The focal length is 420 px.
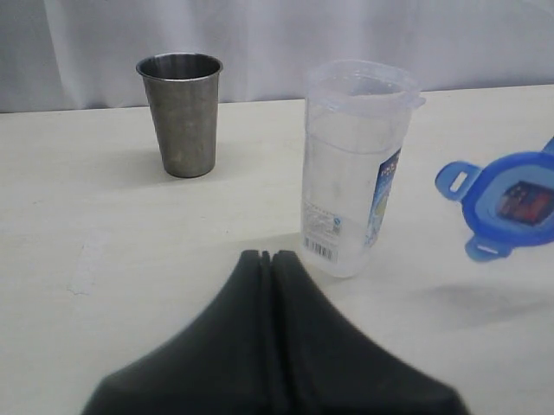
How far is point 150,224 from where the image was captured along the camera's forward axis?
1.423ft

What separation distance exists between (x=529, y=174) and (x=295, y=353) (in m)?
0.270

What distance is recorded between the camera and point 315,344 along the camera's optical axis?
0.070m

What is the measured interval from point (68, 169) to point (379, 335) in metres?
0.400

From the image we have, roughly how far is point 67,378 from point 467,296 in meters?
0.314

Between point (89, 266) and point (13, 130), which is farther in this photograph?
point (13, 130)

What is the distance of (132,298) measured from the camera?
352mm

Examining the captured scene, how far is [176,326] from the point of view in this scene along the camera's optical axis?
13.02 inches

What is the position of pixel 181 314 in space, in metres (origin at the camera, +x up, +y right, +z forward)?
(-0.101, -0.075, 0.340)

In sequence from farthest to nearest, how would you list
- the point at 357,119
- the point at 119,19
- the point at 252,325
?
the point at 119,19 → the point at 357,119 → the point at 252,325

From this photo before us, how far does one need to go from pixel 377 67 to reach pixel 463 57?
51.4cm

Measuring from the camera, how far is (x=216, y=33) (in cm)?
62.4

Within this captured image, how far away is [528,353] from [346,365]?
32.8 cm

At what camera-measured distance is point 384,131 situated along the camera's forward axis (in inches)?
11.10

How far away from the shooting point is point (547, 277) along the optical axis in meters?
0.387

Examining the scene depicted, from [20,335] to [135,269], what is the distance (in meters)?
0.097

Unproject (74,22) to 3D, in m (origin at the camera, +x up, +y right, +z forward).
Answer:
(0.221, -0.267, 0.573)

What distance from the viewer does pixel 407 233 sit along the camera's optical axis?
1.418ft

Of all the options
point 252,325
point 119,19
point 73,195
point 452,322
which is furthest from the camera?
point 119,19

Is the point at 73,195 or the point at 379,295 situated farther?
the point at 73,195

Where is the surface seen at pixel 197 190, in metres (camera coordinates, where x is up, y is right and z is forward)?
(-0.003, -0.089, 0.486)

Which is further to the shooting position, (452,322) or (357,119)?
(452,322)

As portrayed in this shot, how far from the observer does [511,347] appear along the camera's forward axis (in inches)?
12.75
